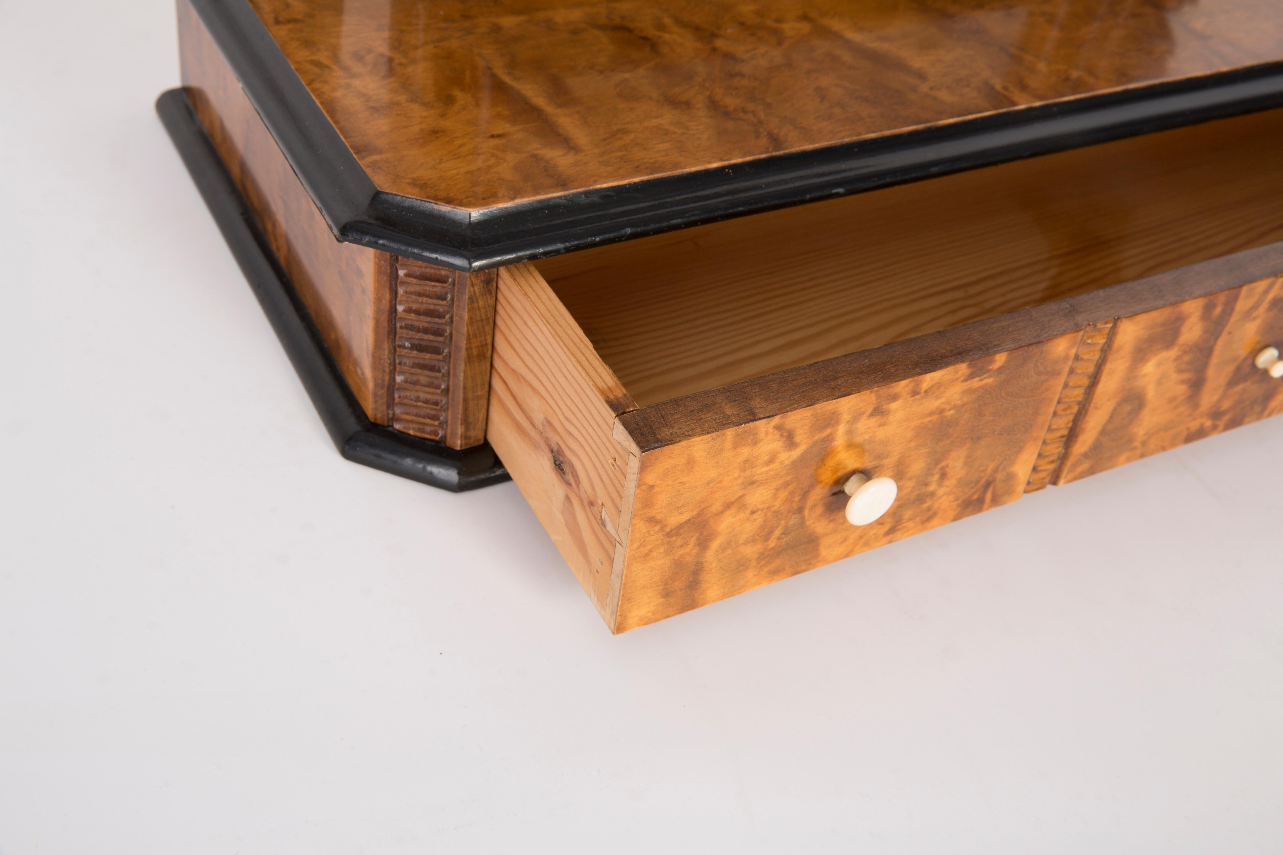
Input: 1.7 inches: is the vertical ribbed carving seen at [422, 349] wider than that?
Options: Yes | No
Output: No
Input: From end to end, how long is the vertical ribbed carving seen at [422, 349]?
Options: 2.4 inches | 5.0 inches | 10.5 inches
Output: 2.4 inches
Input: the depth at the vertical ribbed carving seen at [422, 349]?
Options: 44.5 inches | 24.3 inches
Output: 24.3 inches
